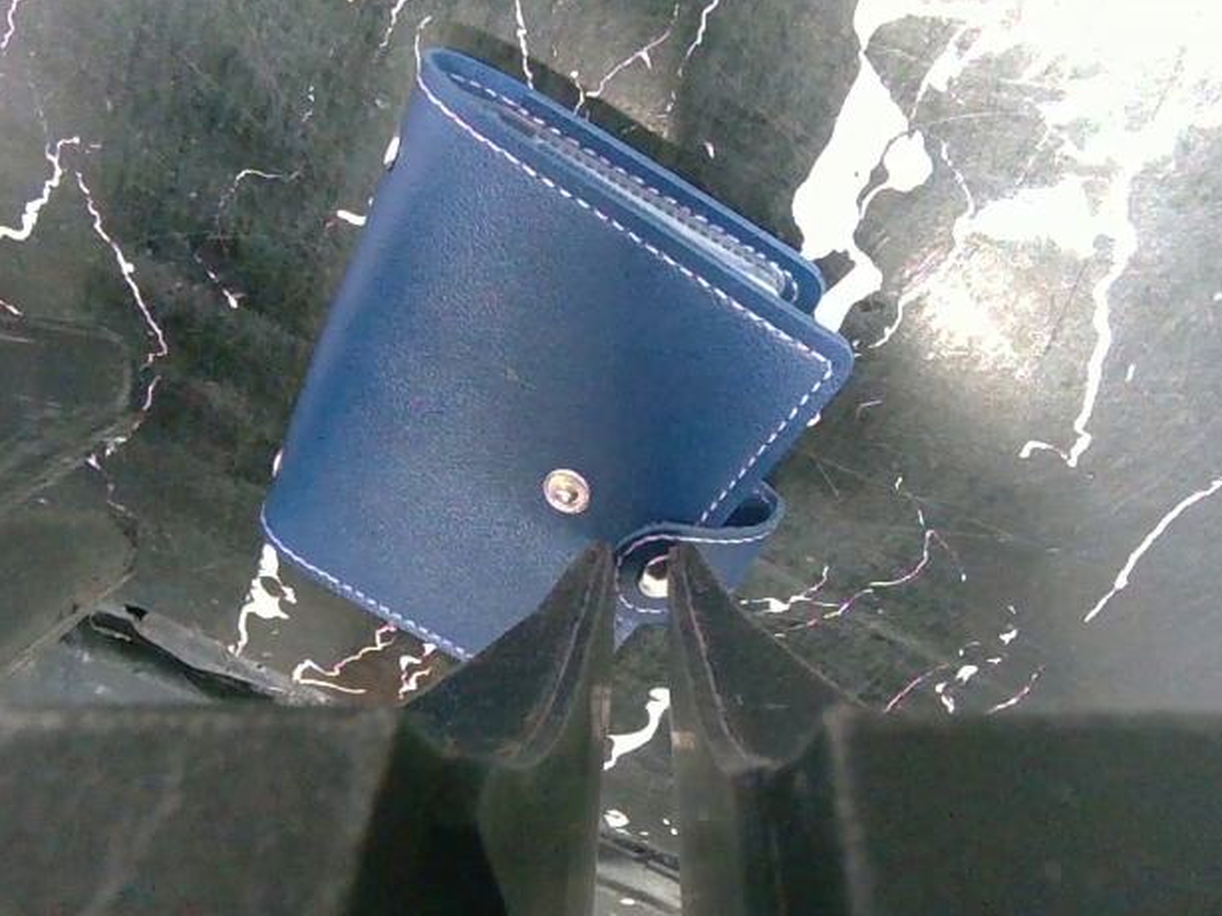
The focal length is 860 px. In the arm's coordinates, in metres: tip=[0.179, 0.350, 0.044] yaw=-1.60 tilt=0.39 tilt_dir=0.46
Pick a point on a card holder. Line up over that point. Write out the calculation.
Card holder: at (575, 370)
Where the gripper would land: (613, 524)
Gap right in the picture: about -0.006 m
Gap up in the picture: about 0.031 m
Picture right, in the arm's axes = (cos(yaw), sin(yaw)) = (cos(-1.60), sin(-1.60)) = (-0.029, -1.000)
Picture up, in the arm's axes = (-sin(yaw), cos(yaw)) = (1.000, -0.029)
Move = gap right * picture right + gap up * picture up = -0.006 * (-0.029, -1.000) + 0.031 * (1.000, -0.029) = (0.031, 0.005) m
Goal = tip + move = (0.179, 0.350) + (0.031, 0.005) = (0.210, 0.355) m
Distance to move = sqrt(0.031^2 + 0.005^2) = 0.031 m
Lined up to begin with (within 0.02 m)? 0.031 >= 0.02, so no
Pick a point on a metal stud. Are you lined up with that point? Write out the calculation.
Metal stud: at (563, 487)
Where the gripper would land: (613, 524)
Gap right in the picture: about -0.009 m
Gap up in the picture: about 0.007 m
Picture right, in the arm's axes = (cos(yaw), sin(yaw)) = (cos(-1.60), sin(-1.60)) = (-0.029, -1.000)
Picture up, in the arm's axes = (-sin(yaw), cos(yaw)) = (1.000, -0.029)
Move = gap right * picture right + gap up * picture up = -0.009 * (-0.029, -1.000) + 0.007 * (1.000, -0.029) = (0.007, 0.009) m
Goal = tip + move = (0.179, 0.350) + (0.007, 0.009) = (0.186, 0.359) m
Distance to move = sqrt(0.007^2 + 0.009^2) = 0.011 m
Lined up (within 0.02 m)? 0.011 < 0.02, so yes
